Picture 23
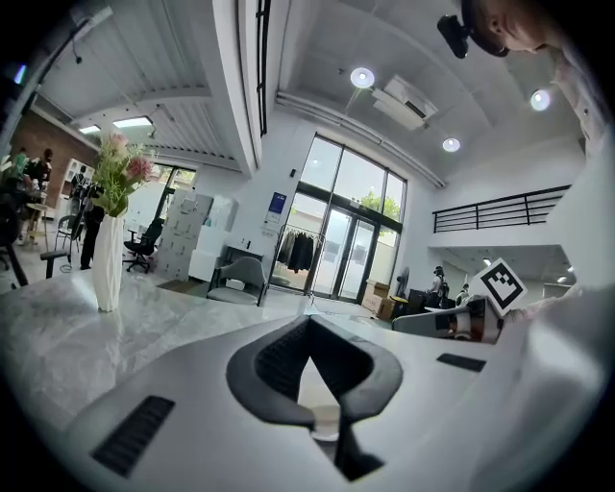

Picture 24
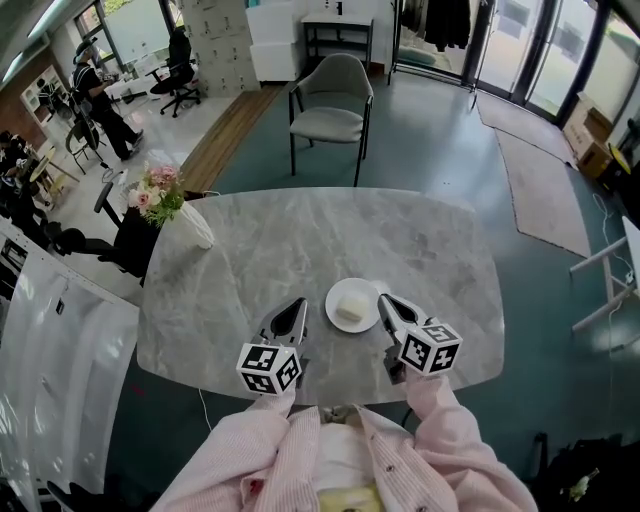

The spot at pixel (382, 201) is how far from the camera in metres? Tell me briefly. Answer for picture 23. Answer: The camera is 4.15 m from the spot at pixel (382, 201).
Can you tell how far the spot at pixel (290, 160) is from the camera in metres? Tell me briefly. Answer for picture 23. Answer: The spot at pixel (290, 160) sits about 3.28 m away.
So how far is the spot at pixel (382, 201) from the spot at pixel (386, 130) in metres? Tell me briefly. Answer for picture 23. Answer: About 2.38 m apart.
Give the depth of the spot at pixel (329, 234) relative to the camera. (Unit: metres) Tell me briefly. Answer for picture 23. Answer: Roughly 3.77 m.
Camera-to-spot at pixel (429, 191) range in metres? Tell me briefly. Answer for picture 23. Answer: That's 4.36 m.
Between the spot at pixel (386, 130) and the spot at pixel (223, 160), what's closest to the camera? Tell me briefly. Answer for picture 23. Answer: The spot at pixel (223, 160) is in front.
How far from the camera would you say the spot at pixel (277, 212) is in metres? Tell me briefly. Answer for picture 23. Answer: Its depth is about 3.19 m.
